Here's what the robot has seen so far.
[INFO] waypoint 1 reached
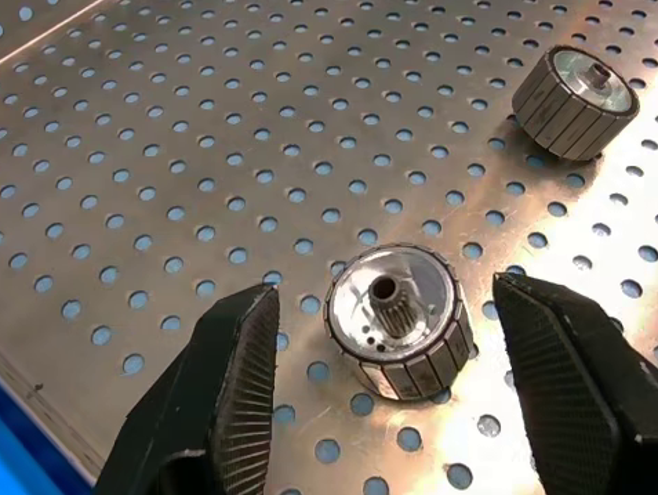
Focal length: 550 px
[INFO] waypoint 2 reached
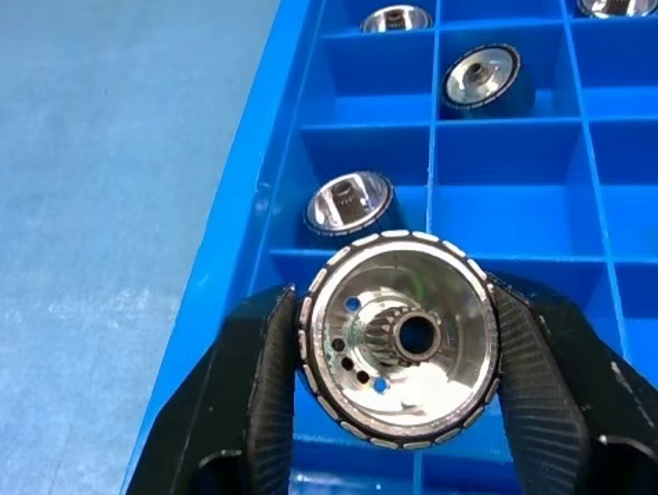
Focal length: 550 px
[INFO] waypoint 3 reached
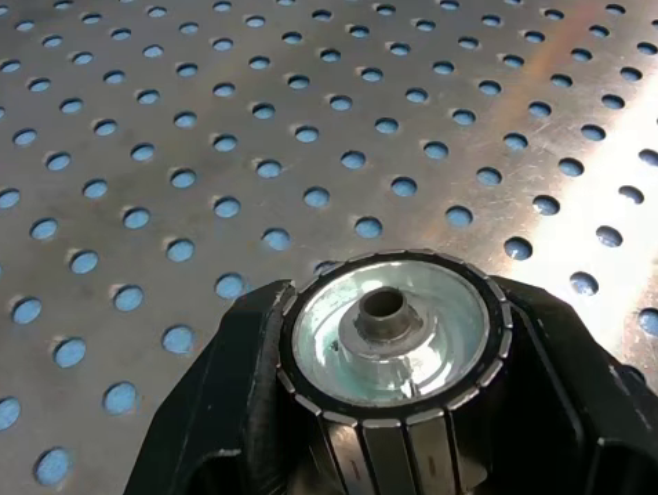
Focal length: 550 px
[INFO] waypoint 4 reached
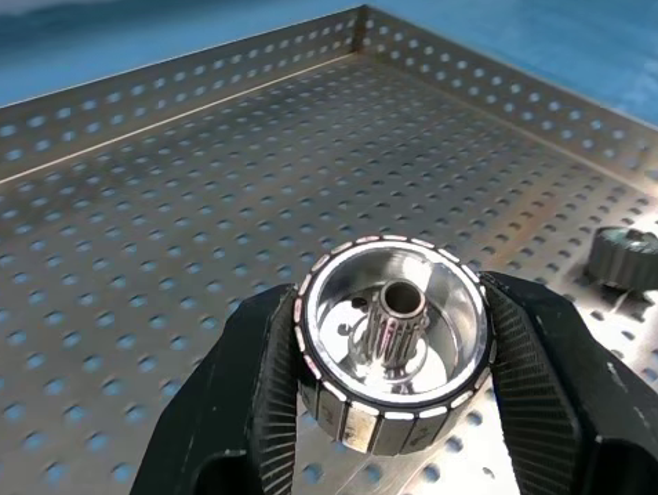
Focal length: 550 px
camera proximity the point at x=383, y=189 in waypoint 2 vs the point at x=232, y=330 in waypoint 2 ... The point at x=232, y=330 in waypoint 2.
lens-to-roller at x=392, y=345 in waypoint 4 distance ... 98 mm.
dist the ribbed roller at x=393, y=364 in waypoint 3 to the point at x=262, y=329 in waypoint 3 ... 20 mm.
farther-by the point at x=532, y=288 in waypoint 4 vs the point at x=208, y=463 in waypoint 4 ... 27 mm.
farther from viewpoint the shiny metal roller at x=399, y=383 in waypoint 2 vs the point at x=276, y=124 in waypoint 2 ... The point at x=276, y=124 in waypoint 2.
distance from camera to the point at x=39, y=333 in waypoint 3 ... 120 mm.
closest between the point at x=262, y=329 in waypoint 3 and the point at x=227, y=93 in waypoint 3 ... The point at x=262, y=329 in waypoint 3.
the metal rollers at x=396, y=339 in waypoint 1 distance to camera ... 142 mm.
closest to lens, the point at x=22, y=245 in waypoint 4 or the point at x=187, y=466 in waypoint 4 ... The point at x=187, y=466 in waypoint 4.
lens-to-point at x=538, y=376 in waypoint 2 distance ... 76 mm.
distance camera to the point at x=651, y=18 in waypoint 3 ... 187 mm.
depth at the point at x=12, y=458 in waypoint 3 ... 105 mm.
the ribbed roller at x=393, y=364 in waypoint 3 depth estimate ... 79 mm.
